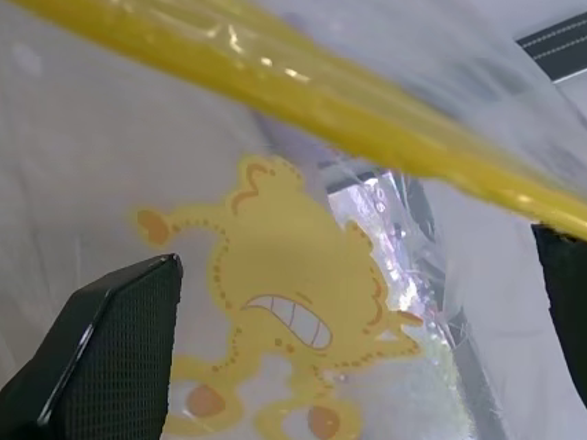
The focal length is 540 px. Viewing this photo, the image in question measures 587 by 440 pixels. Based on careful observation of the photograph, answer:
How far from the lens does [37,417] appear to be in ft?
0.197

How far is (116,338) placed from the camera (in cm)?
7.7

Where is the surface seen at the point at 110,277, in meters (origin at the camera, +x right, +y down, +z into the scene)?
(-0.029, 0.009, 0.087)

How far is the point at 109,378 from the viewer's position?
74 mm

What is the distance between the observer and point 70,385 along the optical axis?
64 millimetres

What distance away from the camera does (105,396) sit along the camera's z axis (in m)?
0.072

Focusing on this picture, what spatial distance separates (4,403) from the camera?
63 millimetres

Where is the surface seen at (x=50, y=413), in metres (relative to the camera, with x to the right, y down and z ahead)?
(-0.027, 0.021, 0.061)

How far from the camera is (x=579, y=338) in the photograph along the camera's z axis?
0.288ft

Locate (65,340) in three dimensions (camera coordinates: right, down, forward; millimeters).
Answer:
(-29, 15, 70)

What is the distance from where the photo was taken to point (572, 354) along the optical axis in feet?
0.299

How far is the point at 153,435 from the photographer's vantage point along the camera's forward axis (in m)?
0.090
